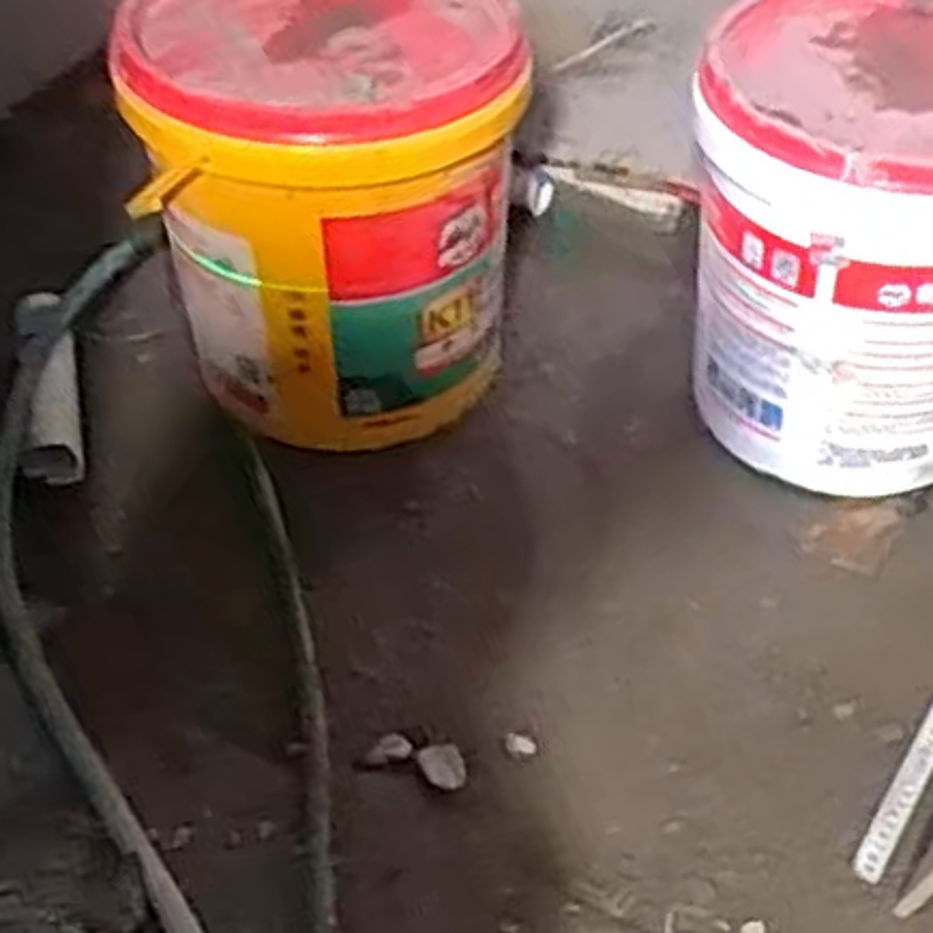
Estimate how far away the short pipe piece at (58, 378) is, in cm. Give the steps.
Edge pixels: (47, 292), (53, 487)
True size ≈ 16.7 cm
Apparent size = √((53 - 47)² + (487 - 292)²) = 195 px
Focal length ≈ 1320 px
Depth = focal length · true size / apparent size = 1320 · 16.7 / 195 = 113.0 cm
